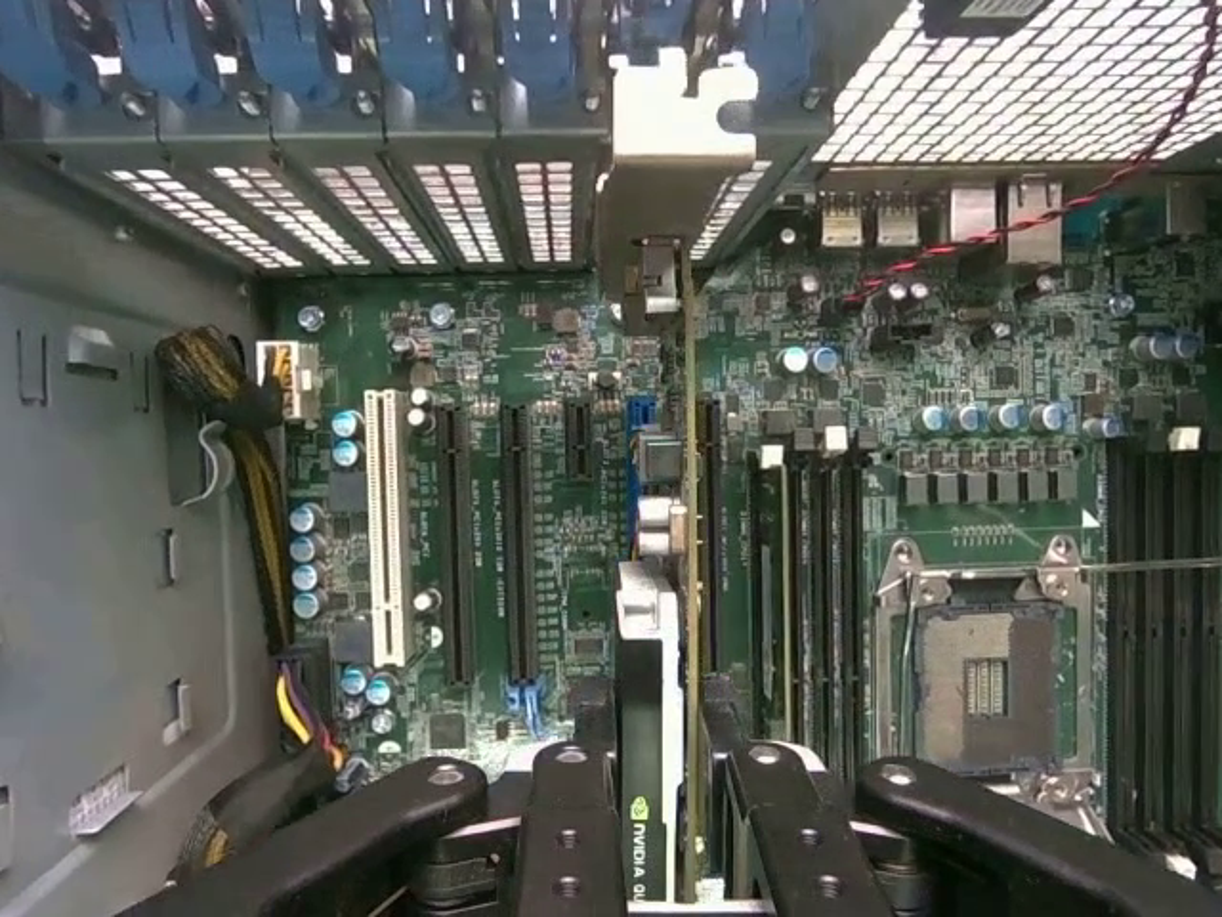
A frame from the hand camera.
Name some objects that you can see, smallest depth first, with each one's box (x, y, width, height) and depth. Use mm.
blue plastic clip: [109, 0, 114, 107]; 120 mm
blue plastic clip: [369, 0, 91, 103]; 121 mm
blue plastic clip: [242, 0, 98, 107]; 122 mm
white PCI slot: [363, 390, 49, 277]; 231 mm
cylindrical capacitor: [330, 439, 33, 31]; 235 mm
cylindrical capacitor: [330, 409, 33, 30]; 236 mm
cylindrical capacitor: [288, 533, 39, 31]; 236 mm
cylindrical capacitor: [288, 502, 35, 33]; 236 mm
cylindrical capacitor: [290, 564, 31, 28]; 236 mm
cylindrical capacitor: [292, 590, 35, 31]; 237 mm
black PCIe slot: [435, 407, 40, 277]; 242 mm
cylindrical capacitor: [777, 346, 33, 30]; 243 mm
cylindrical capacitor: [913, 405, 36, 31]; 244 mm
cylindrical capacitor: [951, 405, 34, 29]; 244 mm
cylindrical capacitor: [989, 403, 34, 31]; 245 mm
cylindrical capacitor: [810, 346, 30, 28]; 245 mm
black PCIe slot: [500, 405, 38, 277]; 246 mm
cylindrical capacitor: [1029, 403, 36, 31]; 246 mm
cylindrical capacitor: [1128, 332, 46, 29]; 248 mm

